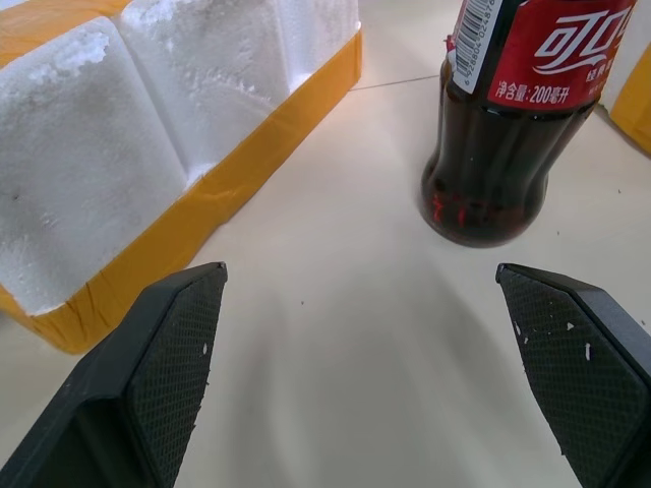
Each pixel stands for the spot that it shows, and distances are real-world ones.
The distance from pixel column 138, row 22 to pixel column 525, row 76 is 5.0 inches.
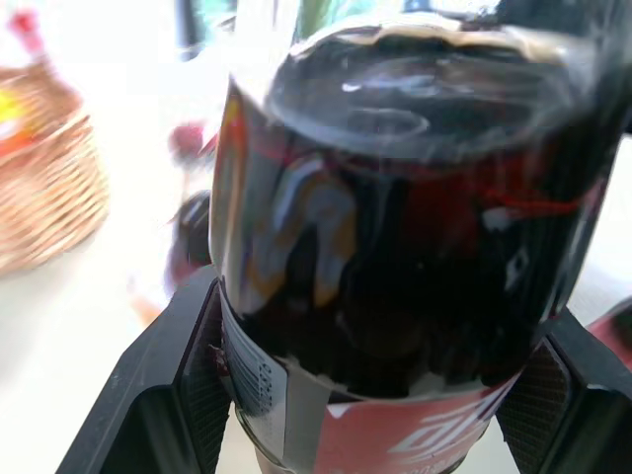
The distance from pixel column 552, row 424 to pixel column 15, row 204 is 15.2 inches.
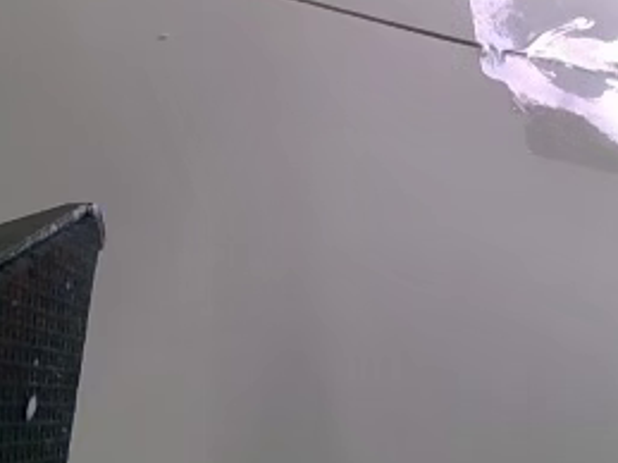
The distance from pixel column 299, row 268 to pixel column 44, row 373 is 4.3 inches.
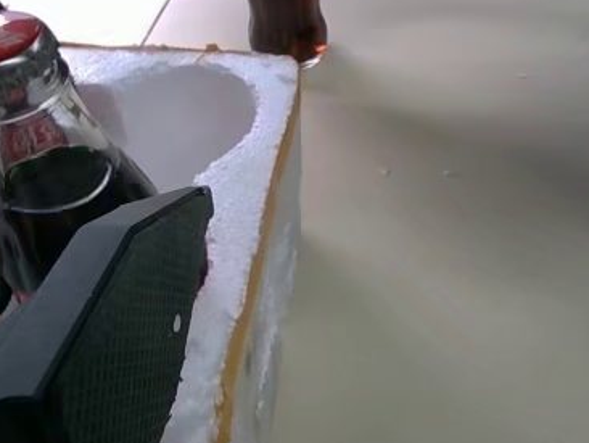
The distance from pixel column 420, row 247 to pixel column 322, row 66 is 6.9 inches.
